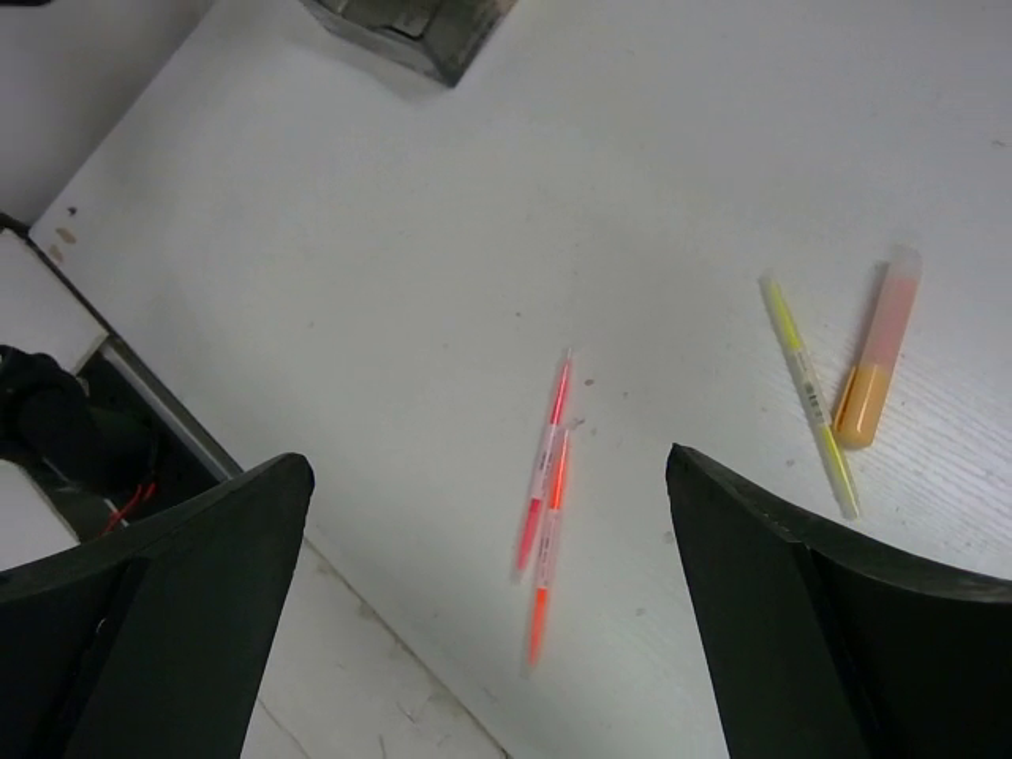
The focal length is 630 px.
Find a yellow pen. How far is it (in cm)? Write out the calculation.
Pixel: (802, 372)
Edges: (766, 273), (855, 518)
Size in pixels = √((855 - 766)² + (518 - 273)²) = 261 px
Physical size ≈ 15.5 cm
Distance = focal length × physical size / size in pixels = 630 × 15.5 / 261 = 37.4 cm
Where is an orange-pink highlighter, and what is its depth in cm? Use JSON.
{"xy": [862, 404], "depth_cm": 34.5}
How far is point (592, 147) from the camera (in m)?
0.450
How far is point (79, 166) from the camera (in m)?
0.626
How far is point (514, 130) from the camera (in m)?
0.471
